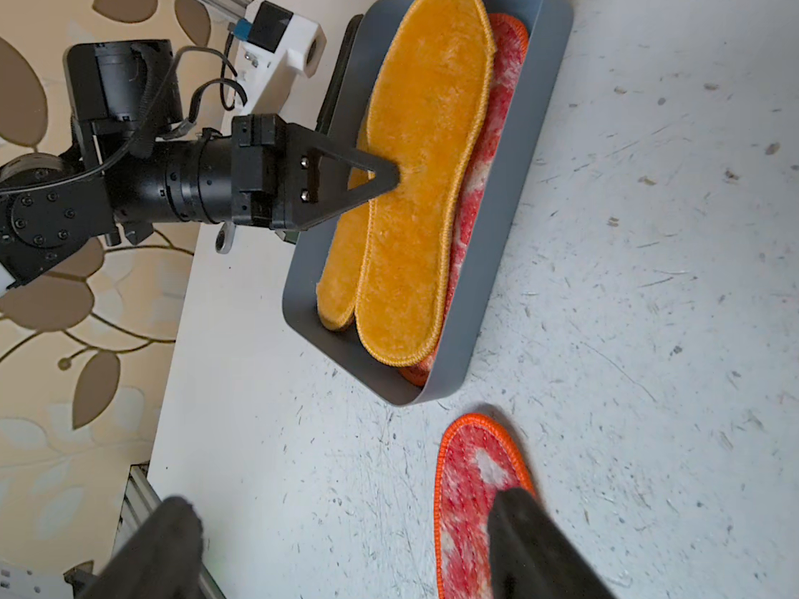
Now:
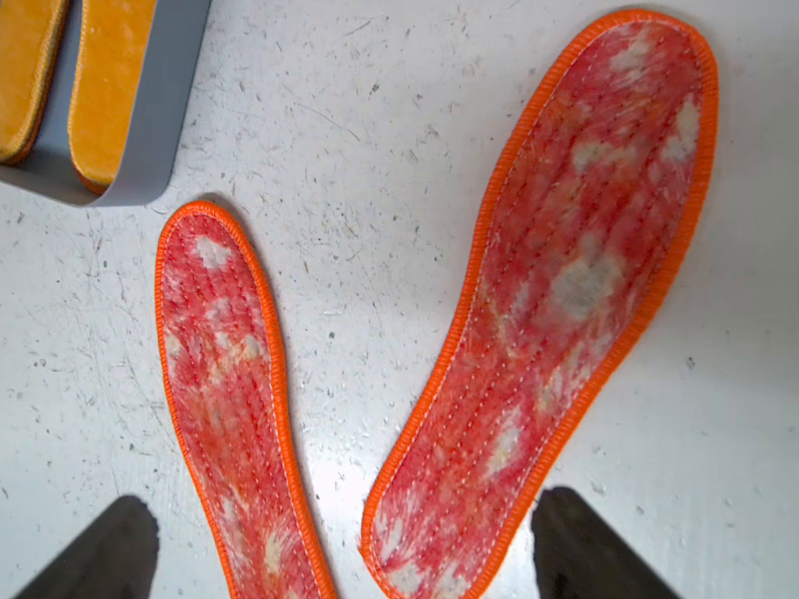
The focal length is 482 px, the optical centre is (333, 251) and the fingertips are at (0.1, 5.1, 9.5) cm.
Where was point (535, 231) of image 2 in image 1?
out of view
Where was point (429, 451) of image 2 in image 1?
out of view
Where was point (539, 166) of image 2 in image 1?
out of view
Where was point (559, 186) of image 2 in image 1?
out of view
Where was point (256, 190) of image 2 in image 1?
[536, 417]
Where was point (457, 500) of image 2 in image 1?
out of view
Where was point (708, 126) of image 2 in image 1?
out of view
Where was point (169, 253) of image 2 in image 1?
[450, 453]
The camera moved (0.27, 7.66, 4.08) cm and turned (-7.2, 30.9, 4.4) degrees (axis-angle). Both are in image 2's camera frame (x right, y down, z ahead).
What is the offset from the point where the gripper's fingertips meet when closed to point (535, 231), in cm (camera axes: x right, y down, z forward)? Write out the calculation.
Match in image 1: out of view, so can't triangulate
Estimated depth ≈ 19.2 cm
Right of the camera = (x − centre x) × depth / focal length = (535 − 333) × 19.2 / 482 = 8.0 cm
Down from the camera = (y − centre y) × depth / focal length = (231 − 251) × 19.2 / 482 = -0.8 cm
From the fingertips = (right, down, depth) − fingertips = (8.0, -0.8, 19.2) − (0.1, 5.1, 9.5) = (7.9, -5.9, 9.7) cm
Is that point where the fingertips would close? no
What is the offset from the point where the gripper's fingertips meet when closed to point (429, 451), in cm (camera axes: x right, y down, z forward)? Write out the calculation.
Match in image 1: out of view, so can't triangulate
Estimated depth ≈ 20.4 cm
Right of the camera ≈ 4.1 cm
Down from the camera ≈ 8.0 cm
From the fingertips = (right, down, depth) − fingertips = (4.1, 8.0, 20.4) − (0.1, 5.1, 9.5) = (4.0, 2.9, 10.9) cm
Is that point where the fingertips would close? no
